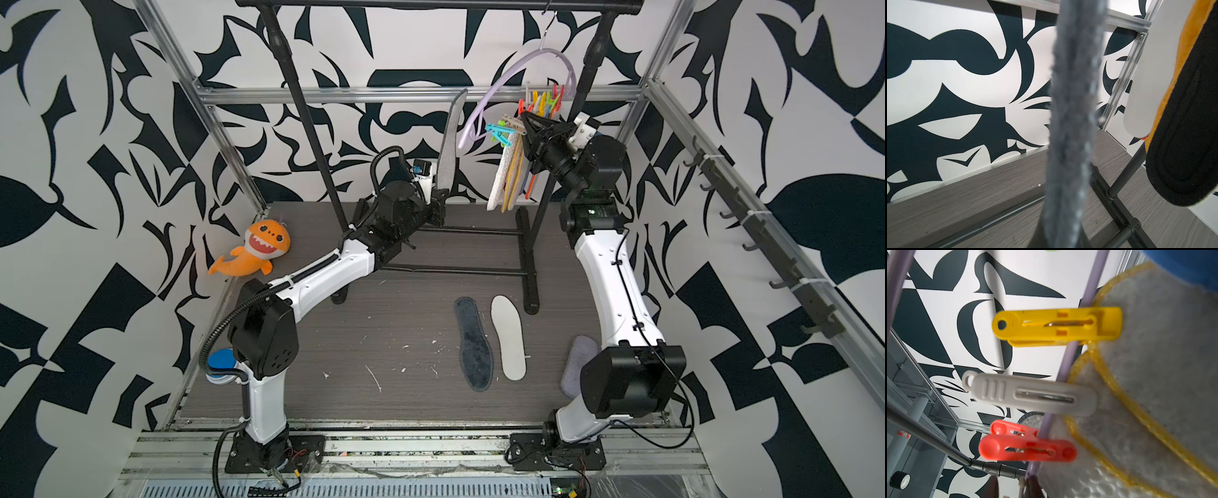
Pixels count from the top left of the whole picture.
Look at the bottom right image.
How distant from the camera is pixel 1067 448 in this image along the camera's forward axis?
0.292 ft

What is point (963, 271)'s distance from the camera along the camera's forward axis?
12.29 inches

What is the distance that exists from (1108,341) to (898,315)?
1.694ft

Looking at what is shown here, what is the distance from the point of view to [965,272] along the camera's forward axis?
315mm

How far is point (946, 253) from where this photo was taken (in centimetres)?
29.1

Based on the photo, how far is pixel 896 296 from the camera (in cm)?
6.7

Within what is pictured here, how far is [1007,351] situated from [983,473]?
620mm

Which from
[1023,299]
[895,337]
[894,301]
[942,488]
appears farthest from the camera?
[942,488]

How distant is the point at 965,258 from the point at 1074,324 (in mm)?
316

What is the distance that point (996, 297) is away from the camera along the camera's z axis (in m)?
0.352

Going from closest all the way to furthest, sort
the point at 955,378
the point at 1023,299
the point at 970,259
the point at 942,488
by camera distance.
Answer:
1. the point at 970,259
2. the point at 1023,299
3. the point at 955,378
4. the point at 942,488

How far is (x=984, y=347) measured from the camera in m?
0.459

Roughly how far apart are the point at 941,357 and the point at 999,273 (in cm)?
32.9

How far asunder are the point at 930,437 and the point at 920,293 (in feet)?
0.924

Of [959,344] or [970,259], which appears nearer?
[970,259]

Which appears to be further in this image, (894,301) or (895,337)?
(895,337)

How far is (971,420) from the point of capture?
0.877 m

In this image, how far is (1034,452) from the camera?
0.085 m

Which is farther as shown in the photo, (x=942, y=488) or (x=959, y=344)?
(x=942, y=488)

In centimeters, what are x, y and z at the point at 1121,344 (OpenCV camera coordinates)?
(2.8, -1.1, 8.6)

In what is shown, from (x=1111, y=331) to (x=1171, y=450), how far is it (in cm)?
5.3

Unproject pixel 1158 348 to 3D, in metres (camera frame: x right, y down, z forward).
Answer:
(0.040, -0.009, 0.083)

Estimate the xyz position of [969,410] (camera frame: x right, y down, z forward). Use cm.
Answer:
(-38.1, 15.5, 77.5)
